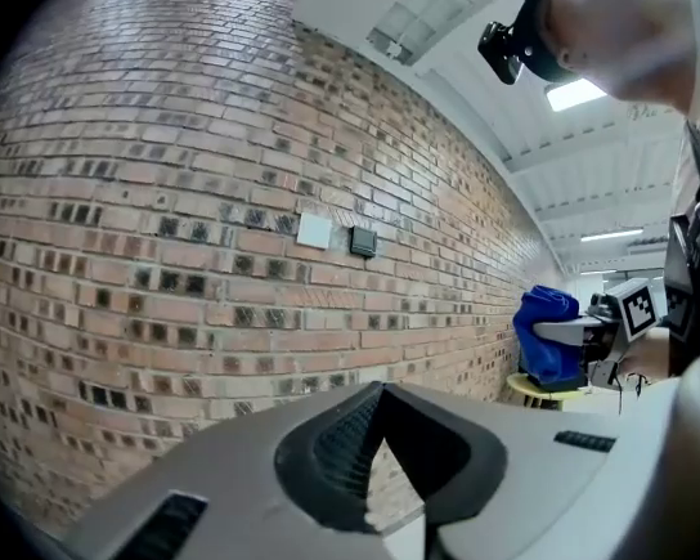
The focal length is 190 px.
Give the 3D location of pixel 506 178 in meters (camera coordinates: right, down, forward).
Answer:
(1.554, -1.068, 1.479)

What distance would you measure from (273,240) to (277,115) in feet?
1.347

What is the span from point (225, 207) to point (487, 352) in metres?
1.429

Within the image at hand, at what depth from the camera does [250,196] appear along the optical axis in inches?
18.31

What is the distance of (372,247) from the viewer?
615 mm

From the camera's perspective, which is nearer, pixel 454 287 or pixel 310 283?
pixel 310 283

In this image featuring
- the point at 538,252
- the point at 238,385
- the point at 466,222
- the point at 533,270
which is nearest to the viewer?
the point at 238,385

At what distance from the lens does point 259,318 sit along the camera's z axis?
1.506 feet

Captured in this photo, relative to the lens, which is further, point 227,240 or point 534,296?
point 227,240

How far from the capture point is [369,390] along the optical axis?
0.094 metres

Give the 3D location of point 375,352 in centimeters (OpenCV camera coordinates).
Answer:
(7.9, 23.7, 60.7)

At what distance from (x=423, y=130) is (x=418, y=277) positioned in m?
0.802

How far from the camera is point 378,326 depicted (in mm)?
621

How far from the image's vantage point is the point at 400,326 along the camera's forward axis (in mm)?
663

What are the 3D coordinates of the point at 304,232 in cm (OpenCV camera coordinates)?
(-12.4, -12.8, 51.8)

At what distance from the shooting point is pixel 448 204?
870mm

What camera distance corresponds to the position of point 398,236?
2.255 feet

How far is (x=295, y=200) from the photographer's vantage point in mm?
521

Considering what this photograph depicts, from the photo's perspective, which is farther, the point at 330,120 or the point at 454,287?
the point at 454,287

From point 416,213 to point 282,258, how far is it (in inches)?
21.81

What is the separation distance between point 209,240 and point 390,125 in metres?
0.830

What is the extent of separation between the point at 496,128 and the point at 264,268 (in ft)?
7.767

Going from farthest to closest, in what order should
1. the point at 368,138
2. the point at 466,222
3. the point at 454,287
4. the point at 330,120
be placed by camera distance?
1. the point at 466,222
2. the point at 454,287
3. the point at 368,138
4. the point at 330,120
